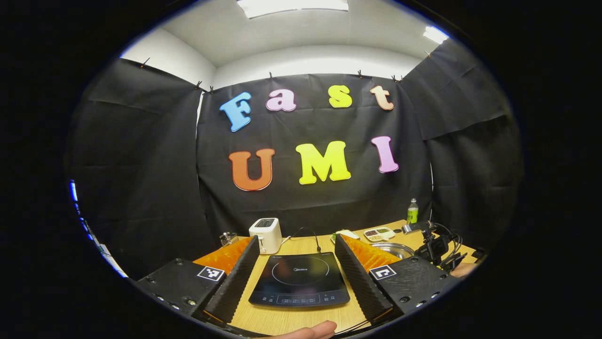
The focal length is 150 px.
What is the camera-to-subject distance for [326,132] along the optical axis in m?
0.981

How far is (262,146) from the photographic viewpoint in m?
0.965

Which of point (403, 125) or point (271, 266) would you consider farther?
point (403, 125)

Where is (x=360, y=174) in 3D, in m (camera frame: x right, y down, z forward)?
(0.386, 0.019, 0.914)

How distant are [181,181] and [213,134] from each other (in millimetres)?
449

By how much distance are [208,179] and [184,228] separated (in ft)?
1.398

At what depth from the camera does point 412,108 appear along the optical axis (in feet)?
2.849

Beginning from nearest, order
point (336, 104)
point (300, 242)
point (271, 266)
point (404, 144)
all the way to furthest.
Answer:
point (271, 266) → point (300, 242) → point (404, 144) → point (336, 104)

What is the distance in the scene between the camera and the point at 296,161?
950mm

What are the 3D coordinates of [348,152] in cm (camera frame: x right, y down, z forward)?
(31.8, -14.3, 94.8)

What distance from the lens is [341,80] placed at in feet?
3.321

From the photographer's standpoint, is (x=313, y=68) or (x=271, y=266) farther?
(x=313, y=68)

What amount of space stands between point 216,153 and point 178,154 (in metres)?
0.291

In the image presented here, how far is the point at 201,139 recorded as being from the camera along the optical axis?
95.0 centimetres

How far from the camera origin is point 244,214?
895 mm

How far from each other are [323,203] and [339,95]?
91.7cm

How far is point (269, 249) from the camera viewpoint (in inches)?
22.83

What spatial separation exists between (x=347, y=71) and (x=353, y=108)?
1.799 ft

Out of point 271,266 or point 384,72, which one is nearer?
point 271,266

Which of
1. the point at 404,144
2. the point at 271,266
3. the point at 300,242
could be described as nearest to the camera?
the point at 271,266

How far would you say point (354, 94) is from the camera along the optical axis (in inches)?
38.99

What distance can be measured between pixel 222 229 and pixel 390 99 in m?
1.696

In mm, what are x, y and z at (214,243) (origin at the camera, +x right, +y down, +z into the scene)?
(-616, 588, 842)
